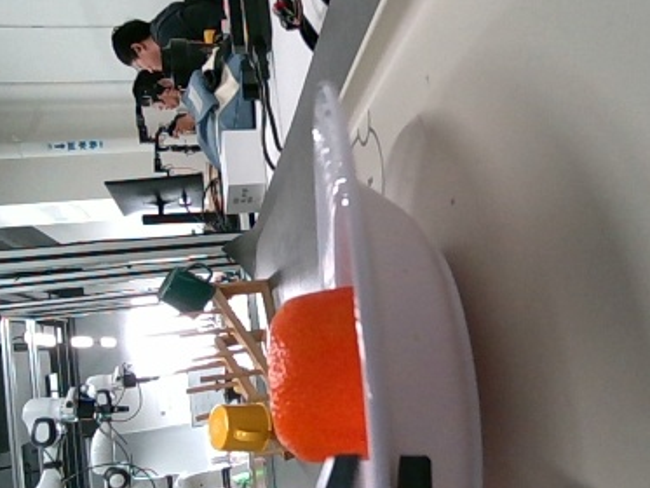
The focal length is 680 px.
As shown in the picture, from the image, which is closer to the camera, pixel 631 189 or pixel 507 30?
pixel 631 189

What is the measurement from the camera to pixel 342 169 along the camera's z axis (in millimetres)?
197

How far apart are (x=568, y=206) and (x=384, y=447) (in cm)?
6.8

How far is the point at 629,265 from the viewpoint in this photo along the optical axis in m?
0.13

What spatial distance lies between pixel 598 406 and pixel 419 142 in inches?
5.56

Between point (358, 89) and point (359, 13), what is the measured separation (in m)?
0.06

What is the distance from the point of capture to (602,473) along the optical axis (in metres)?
0.14

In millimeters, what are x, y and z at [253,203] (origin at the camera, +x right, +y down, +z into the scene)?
(-120, -70, 1198)

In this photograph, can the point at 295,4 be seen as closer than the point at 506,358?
No

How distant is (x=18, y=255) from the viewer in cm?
145.2

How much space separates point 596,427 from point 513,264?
53 mm

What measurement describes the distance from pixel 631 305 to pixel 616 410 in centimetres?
2.4

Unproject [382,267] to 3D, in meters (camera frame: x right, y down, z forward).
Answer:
(0.015, 0.006, 0.173)

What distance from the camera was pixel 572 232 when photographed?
5.85 inches

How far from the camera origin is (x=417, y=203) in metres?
0.27

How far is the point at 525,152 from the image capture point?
17.0cm

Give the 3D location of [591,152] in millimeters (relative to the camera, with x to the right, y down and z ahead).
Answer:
(57, -20, 139)

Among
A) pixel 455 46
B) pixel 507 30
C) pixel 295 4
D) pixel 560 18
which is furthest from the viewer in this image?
pixel 295 4

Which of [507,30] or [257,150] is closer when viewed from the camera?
[507,30]

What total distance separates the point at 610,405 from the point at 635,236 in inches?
1.50

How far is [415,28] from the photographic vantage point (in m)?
0.25

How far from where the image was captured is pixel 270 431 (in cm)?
98.0

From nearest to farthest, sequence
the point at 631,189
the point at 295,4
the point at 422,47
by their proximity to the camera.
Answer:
the point at 631,189, the point at 422,47, the point at 295,4
